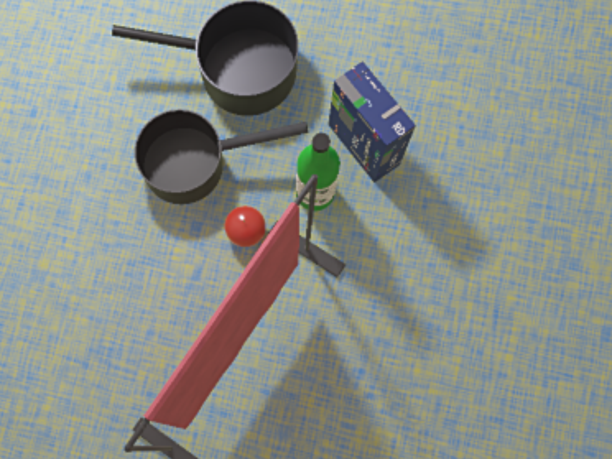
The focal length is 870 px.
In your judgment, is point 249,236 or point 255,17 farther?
point 255,17

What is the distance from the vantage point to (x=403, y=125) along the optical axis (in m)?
1.56

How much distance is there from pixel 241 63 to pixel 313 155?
0.41m

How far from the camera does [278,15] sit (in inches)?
68.61

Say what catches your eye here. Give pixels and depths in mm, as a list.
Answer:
- box (369,122): 1559 mm
- pot (239,55): 1820 mm
- bottle (318,165): 1528 mm

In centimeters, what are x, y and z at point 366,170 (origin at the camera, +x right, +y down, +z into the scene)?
(11.5, -11.6, 175.6)

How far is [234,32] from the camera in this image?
6.013 feet

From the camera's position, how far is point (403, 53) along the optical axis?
183.1cm

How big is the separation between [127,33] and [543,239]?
35.09 inches

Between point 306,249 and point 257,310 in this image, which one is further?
point 306,249

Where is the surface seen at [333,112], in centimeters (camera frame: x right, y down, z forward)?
(5.0, -22.4, 170.5)

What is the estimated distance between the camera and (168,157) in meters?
1.76

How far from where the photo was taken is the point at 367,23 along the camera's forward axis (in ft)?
6.06

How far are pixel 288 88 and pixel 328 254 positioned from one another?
0.34 meters

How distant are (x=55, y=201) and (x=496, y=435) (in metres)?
0.96

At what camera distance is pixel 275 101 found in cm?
176.3

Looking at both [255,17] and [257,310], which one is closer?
[257,310]

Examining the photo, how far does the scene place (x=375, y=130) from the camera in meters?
1.56
